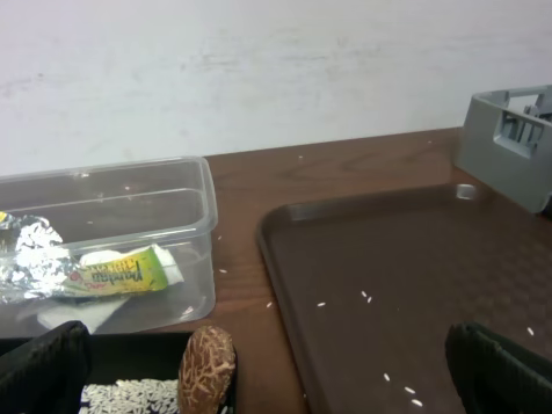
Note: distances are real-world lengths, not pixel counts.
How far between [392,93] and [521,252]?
0.353 meters

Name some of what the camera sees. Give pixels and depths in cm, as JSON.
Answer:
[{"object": "yellow-green wrapper", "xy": [118, 275], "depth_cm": 26.4}]

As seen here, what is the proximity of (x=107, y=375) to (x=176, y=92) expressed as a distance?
408mm

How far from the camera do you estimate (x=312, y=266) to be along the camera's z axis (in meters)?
0.366

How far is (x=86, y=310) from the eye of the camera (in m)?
0.278

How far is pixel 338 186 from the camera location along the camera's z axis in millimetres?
512

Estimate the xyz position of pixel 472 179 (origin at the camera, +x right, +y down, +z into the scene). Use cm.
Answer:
(27.1, -3.8, 52.1)

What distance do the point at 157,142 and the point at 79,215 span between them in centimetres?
24.5

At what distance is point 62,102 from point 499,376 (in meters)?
0.588

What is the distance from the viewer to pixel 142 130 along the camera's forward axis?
56.4cm

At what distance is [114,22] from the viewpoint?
0.489 m

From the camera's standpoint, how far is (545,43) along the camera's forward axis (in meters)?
0.660

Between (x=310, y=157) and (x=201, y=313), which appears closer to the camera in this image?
(x=201, y=313)

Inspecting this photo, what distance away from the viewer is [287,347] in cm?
28.9

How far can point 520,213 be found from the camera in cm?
43.4

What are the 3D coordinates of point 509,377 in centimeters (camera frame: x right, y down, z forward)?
(4.6, 3.4, 7.4)

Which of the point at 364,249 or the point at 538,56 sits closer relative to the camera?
the point at 364,249
